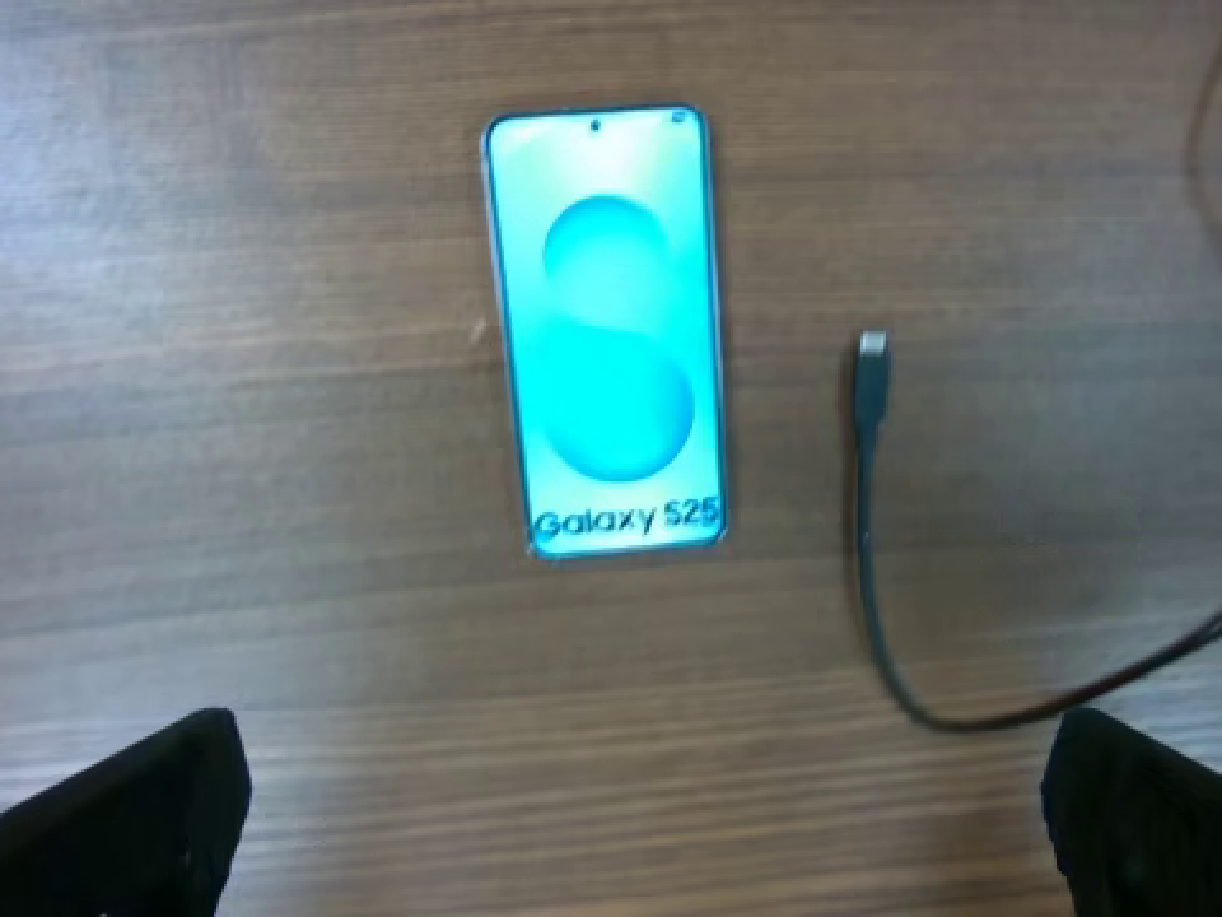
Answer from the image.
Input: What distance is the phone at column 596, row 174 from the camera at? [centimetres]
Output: 26 cm
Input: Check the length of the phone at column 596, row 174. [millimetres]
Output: 144 mm
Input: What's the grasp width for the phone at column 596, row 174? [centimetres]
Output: 7 cm
